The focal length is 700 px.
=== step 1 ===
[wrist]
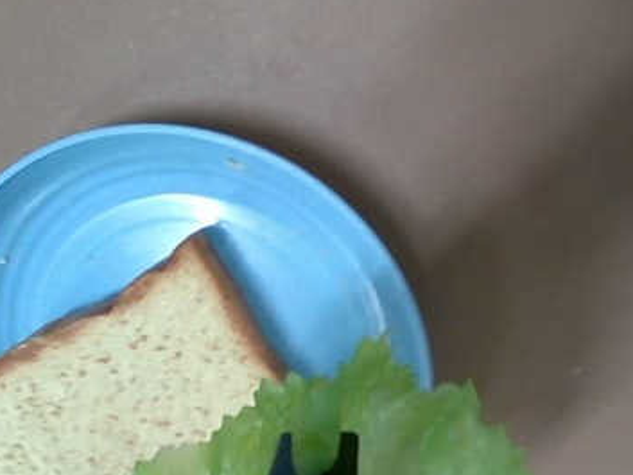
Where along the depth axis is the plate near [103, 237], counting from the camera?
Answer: around 0.281 m
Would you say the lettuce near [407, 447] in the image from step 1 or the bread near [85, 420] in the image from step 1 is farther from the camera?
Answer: the bread
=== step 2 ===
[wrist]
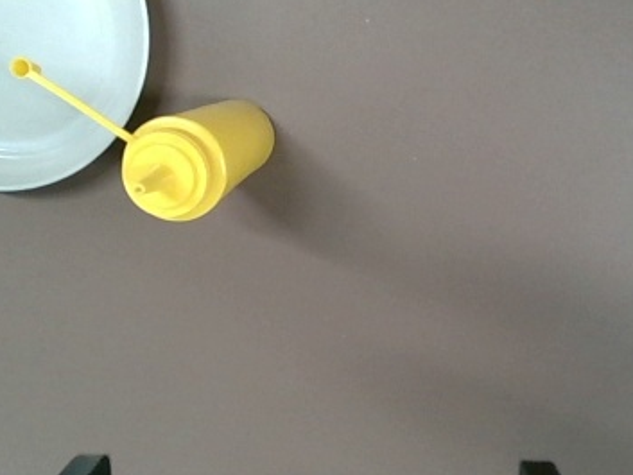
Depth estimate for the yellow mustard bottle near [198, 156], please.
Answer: around 0.309 m
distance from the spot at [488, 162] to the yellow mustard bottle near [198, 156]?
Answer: around 0.206 m
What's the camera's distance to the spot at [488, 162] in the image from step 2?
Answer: around 0.436 m
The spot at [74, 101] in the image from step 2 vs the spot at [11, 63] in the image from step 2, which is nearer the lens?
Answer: the spot at [74, 101] in the image from step 2
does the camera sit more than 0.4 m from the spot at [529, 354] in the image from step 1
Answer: no
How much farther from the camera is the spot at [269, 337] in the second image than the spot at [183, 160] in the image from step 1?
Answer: 0.225 m
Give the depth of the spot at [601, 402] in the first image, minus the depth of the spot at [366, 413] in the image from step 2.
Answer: -0.216 m
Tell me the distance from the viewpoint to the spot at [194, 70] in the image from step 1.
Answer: around 0.264 m
